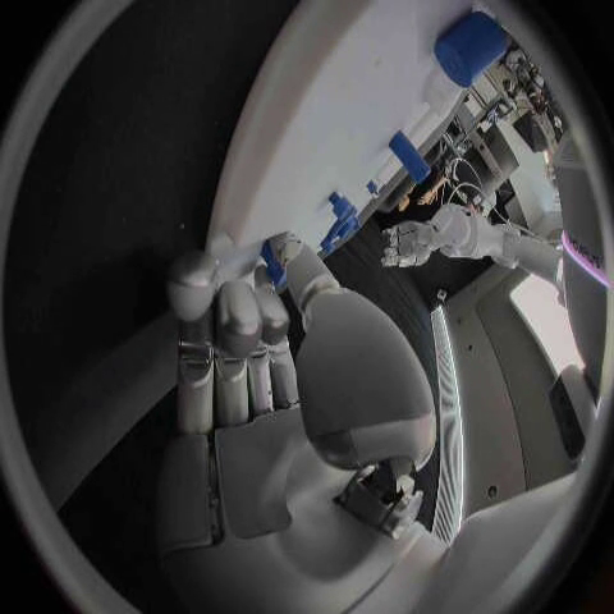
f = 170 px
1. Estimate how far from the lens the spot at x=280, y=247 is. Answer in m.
0.107 metres
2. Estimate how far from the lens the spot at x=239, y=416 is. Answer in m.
0.093 metres
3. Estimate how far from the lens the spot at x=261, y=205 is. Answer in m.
0.068 metres
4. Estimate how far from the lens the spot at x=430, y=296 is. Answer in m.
2.404 metres
